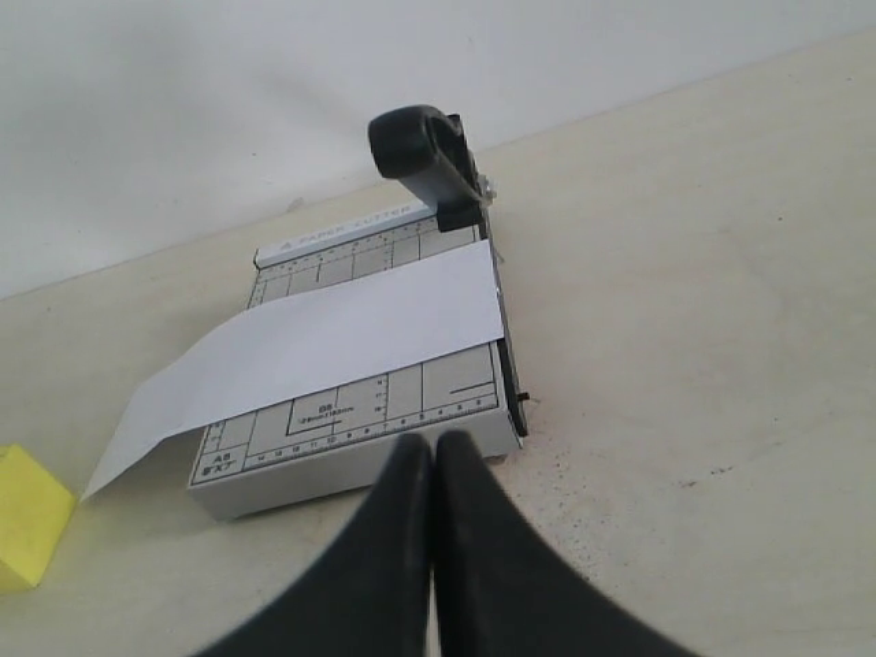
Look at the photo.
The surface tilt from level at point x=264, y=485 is 88°.
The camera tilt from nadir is 52°.
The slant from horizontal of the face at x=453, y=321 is 1°.
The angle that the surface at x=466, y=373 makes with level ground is 1°.
